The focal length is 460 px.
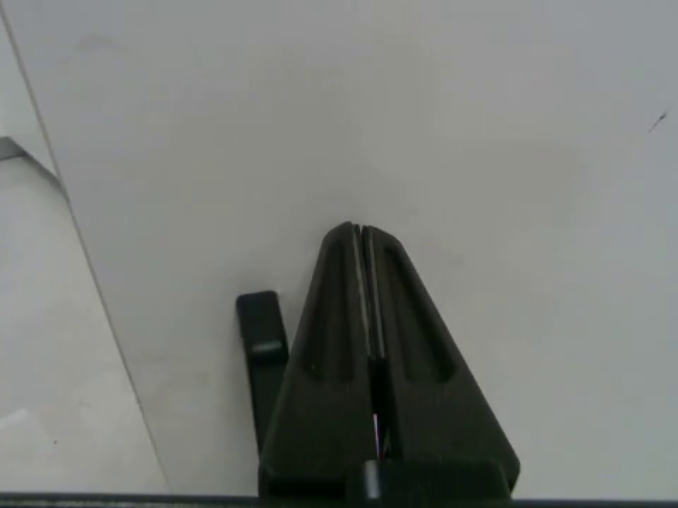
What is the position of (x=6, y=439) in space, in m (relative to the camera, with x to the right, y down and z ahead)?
(-0.643, 0.359, 0.871)

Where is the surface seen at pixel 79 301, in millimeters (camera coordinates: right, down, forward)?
(-719, 132, 1263)

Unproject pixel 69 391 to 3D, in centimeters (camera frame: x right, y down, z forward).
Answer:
(-58.0, 29.7, 97.8)

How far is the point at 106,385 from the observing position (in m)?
0.992

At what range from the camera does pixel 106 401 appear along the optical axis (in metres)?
0.957

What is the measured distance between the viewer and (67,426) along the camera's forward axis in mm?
898

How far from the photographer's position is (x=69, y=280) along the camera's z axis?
135.3 centimetres

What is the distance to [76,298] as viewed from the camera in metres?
1.269

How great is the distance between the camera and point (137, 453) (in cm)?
85.1

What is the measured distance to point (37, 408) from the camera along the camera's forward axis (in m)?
0.935

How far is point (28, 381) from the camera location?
1000 mm

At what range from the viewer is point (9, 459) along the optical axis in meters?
0.835
